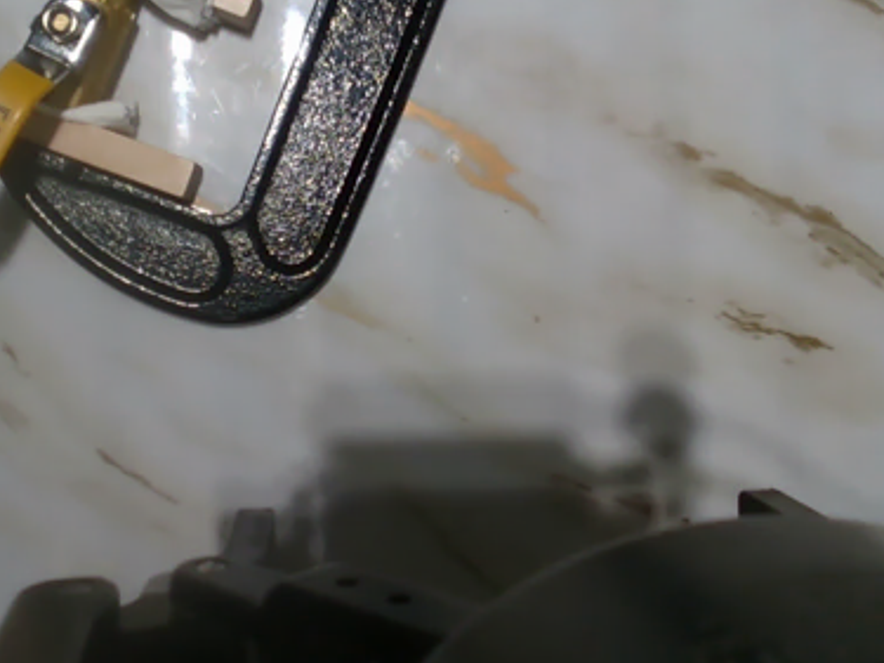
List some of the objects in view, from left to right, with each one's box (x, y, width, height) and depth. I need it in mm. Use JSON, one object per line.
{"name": "small wooden block", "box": [21, 116, 182, 87], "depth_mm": 402}
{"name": "white cloth", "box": [59, 101, 80, 36], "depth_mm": 402}

